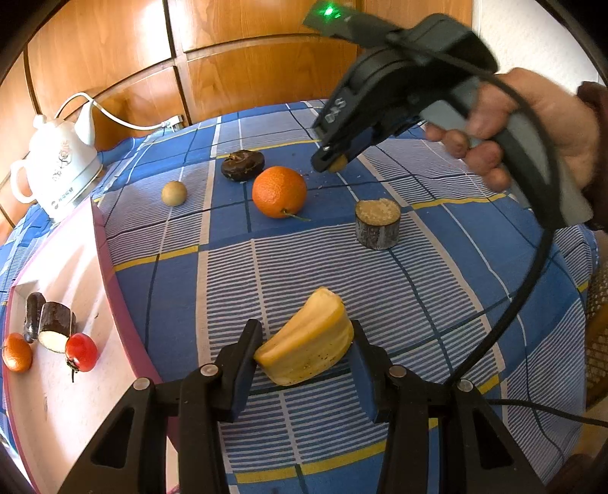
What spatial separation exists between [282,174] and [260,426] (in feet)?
0.533

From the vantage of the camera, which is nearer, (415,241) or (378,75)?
(378,75)

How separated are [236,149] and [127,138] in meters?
0.348

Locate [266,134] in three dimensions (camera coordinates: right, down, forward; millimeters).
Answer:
(-51, -188, 297)

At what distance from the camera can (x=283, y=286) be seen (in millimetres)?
144

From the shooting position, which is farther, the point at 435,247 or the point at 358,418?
the point at 435,247

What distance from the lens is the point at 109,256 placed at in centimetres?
16.0

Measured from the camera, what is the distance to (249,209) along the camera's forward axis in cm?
19.3

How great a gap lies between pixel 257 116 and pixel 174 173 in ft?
0.683

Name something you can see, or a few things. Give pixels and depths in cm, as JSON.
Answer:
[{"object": "yellow wedge", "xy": [308, 350], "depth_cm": 9.1}]

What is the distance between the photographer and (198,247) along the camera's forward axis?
6.59 inches

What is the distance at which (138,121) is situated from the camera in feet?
1.123

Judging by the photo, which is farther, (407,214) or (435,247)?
(407,214)

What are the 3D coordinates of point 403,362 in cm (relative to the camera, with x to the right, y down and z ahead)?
(5.5, 5.3, 11.0)

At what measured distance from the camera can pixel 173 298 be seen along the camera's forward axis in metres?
0.139

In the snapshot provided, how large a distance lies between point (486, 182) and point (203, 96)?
1.676 feet

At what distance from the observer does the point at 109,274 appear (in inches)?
5.15

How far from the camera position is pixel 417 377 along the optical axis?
0.228ft
